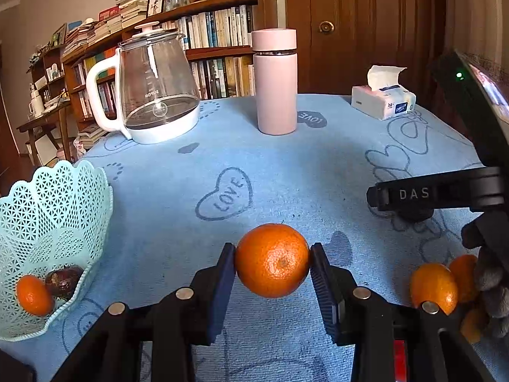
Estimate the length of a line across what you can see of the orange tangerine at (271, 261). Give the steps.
True size: about 3.8 cm
Endpoints: (271, 223), (271, 298)
Size in the image = 298 - 223 = 75 px
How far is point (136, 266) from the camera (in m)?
0.171
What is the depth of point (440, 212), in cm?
20.8
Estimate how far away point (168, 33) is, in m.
0.280
